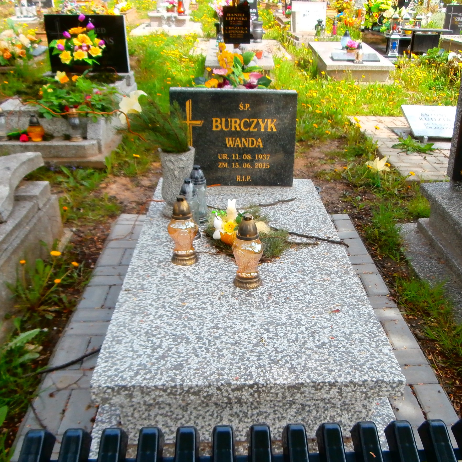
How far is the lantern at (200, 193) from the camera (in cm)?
230.2
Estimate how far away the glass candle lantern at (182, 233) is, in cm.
194.8
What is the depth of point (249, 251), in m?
1.794
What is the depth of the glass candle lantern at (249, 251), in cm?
184.6
